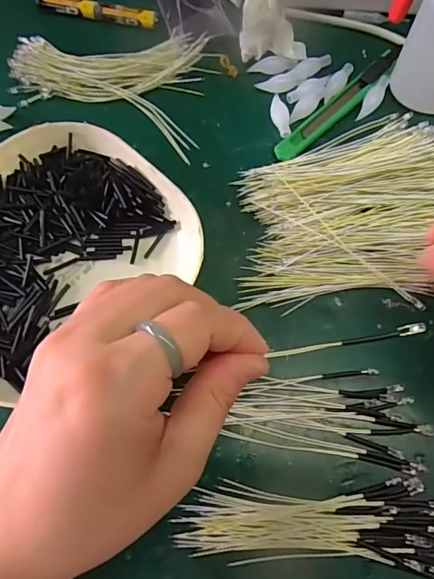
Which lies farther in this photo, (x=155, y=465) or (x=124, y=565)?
(x=124, y=565)

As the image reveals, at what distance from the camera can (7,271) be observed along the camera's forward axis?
0.780 ft

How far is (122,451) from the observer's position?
12.5 cm

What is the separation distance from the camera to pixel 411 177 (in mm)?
246

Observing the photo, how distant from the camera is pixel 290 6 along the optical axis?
301 mm

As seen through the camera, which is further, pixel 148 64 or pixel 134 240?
pixel 148 64

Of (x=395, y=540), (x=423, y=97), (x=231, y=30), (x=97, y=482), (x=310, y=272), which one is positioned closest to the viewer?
(x=97, y=482)

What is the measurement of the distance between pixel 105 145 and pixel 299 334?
0.15 meters

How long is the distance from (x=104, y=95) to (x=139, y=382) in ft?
0.74

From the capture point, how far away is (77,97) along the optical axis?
285 millimetres

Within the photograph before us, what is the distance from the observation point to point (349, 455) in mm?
209

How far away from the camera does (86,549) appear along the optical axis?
0.14 metres

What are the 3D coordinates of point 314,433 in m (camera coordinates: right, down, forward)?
(0.047, 0.070, 0.213)

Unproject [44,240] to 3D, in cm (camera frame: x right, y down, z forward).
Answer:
(-9.5, -2.7, 24.3)

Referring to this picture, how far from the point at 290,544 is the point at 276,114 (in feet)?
0.77

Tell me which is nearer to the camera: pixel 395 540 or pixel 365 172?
pixel 395 540

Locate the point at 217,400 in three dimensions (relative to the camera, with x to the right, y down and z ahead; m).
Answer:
(0.000, 0.040, 0.157)

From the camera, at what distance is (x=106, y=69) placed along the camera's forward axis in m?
0.28

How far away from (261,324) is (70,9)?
0.836 ft

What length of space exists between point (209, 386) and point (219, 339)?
2.1cm

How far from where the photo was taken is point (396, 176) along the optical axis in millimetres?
244

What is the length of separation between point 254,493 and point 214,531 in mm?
24

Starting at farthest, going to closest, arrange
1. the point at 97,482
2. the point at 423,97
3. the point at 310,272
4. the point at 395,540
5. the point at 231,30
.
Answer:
the point at 231,30
the point at 423,97
the point at 310,272
the point at 395,540
the point at 97,482
